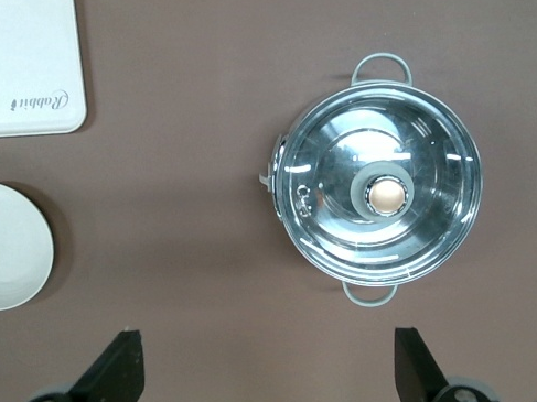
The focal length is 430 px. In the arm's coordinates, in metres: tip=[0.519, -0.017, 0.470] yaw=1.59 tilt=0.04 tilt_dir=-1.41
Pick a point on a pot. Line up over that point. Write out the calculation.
Pot: at (374, 178)
Spot straight below the gripper: (296, 191)
Gap right in the picture ~ 0.086 m
Gap up in the picture ~ 0.024 m
Picture right, in the arm's axes = (cos(yaw), sin(yaw)) = (cos(1.59), sin(1.59)) = (-0.019, 1.000)
Picture up, in the arm's axes = (-sin(yaw), cos(yaw)) = (-1.000, -0.019)
Move = gap right * picture right + gap up * picture up = 0.086 * (-0.019, 1.000) + 0.024 * (-1.000, -0.019) = (-0.026, 0.086) m
New position = tip + move = (0.519, -0.017) + (-0.026, 0.086) = (0.493, 0.069) m
Distance to move = sqrt((-0.026)**2 + 0.086**2) = 0.090 m
Lined up to begin with (within 0.02 m)? 0.090 >= 0.02, so no
